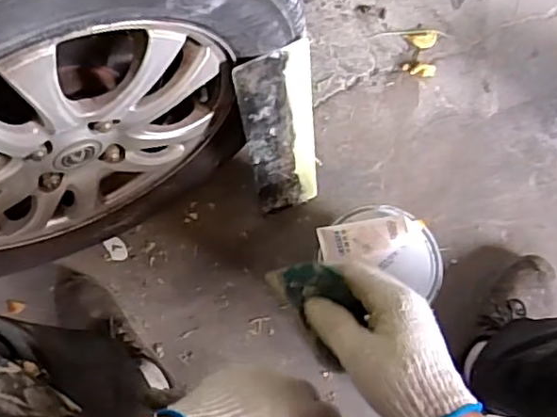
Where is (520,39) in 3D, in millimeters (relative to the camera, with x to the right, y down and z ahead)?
(390, -270, 1002)

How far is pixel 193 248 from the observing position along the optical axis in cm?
87.0

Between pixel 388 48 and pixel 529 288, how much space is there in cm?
42.7

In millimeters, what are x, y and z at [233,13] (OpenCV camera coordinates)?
(-39, -166, 534)

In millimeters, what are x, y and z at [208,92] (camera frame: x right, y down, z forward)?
(-78, -128, 686)

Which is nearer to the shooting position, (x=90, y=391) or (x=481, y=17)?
(x=90, y=391)

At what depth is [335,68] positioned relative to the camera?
0.964 m

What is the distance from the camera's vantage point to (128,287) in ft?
2.779

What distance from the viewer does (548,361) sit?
548 mm

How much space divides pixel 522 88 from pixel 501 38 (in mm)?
86

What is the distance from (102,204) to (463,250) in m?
0.515

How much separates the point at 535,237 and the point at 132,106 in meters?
0.627

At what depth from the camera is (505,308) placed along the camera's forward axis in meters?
0.793

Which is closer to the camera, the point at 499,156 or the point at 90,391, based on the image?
the point at 90,391

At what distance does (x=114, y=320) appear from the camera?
0.769 m

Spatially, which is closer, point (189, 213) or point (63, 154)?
point (63, 154)

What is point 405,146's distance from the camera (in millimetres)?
931

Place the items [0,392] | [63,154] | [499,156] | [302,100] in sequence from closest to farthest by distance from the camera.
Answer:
[0,392] < [63,154] < [302,100] < [499,156]

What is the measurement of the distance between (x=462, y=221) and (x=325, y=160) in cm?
22.2

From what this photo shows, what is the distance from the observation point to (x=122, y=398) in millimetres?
615

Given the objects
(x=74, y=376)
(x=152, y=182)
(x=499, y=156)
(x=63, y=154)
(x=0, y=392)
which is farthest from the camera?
(x=499, y=156)

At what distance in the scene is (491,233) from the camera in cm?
89.6

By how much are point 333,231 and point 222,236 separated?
0.708 feet
